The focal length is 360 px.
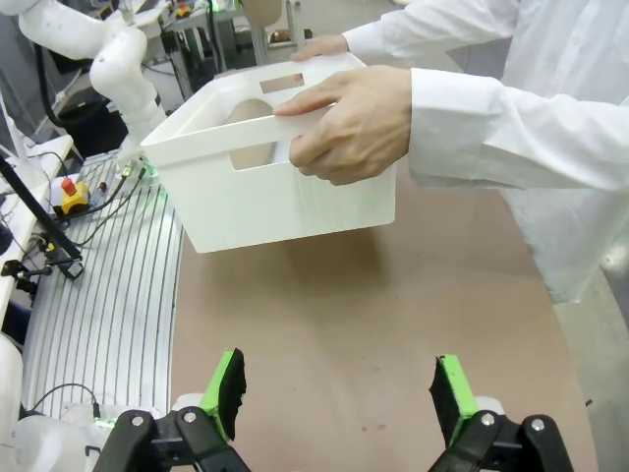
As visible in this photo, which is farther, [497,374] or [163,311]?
[163,311]

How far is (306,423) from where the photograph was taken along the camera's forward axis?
1.377ft

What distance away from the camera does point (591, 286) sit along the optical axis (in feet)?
4.57

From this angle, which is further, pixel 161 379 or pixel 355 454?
pixel 161 379

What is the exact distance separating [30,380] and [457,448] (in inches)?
36.47

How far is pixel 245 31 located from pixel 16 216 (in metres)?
2.86

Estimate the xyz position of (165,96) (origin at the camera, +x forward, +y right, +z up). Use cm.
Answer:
(238.1, -115.7, 117.9)

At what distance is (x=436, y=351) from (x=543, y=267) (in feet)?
0.90

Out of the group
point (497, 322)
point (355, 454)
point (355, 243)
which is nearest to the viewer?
point (355, 454)

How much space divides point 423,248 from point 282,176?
302 mm

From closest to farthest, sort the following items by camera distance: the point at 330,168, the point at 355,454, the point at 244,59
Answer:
the point at 330,168 → the point at 355,454 → the point at 244,59

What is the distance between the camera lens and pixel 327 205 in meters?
0.39

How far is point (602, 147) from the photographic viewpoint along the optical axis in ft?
0.80

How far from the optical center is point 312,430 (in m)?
0.41

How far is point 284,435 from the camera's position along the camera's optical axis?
0.41 meters

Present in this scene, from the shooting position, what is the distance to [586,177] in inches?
10.46

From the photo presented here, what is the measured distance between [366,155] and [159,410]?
0.58 m

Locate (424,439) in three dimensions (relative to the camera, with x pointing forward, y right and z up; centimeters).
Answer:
(39.1, 14.1, -24.5)

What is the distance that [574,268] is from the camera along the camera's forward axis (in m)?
0.49

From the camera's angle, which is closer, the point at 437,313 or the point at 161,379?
the point at 437,313

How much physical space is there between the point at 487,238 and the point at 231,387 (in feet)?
1.83

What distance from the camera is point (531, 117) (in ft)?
0.84

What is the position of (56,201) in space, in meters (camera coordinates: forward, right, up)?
(0.894, -0.818, 0.151)
